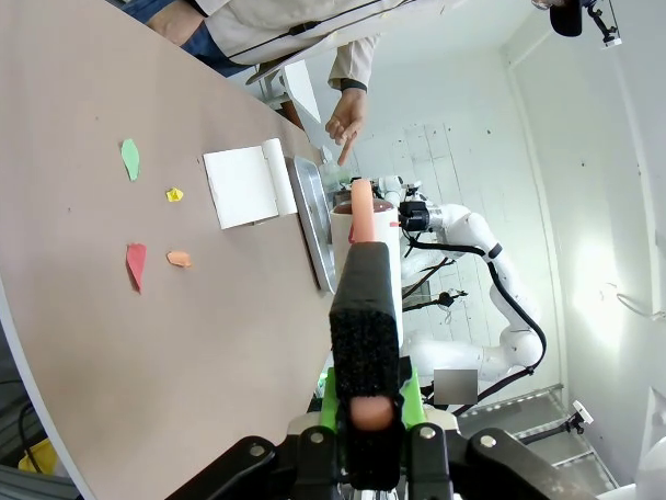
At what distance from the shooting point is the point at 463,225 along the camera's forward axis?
109.7cm

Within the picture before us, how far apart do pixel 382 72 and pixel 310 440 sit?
14.420 feet

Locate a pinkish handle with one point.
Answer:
[363,214]

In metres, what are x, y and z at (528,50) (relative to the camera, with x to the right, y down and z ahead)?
(1.737, -1.830, 2.970)

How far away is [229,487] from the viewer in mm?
78

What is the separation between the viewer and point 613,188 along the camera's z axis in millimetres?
2219

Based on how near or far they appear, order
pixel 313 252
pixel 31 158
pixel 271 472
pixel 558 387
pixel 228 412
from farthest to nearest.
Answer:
pixel 558 387, pixel 313 252, pixel 228 412, pixel 31 158, pixel 271 472

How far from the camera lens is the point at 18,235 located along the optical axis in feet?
0.634

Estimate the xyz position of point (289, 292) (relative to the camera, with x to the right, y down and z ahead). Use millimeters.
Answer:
(-81, 78, 728)

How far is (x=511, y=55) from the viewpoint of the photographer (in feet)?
11.206

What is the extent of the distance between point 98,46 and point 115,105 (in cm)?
6.5

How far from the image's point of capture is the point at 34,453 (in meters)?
0.621

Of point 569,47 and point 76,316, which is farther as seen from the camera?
point 569,47

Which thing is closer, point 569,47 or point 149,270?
point 149,270

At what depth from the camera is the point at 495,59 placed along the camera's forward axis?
3672mm

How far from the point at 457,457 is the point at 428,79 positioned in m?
4.343

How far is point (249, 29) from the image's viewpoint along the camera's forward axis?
2.225 feet

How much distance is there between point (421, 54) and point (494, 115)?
3.261 feet
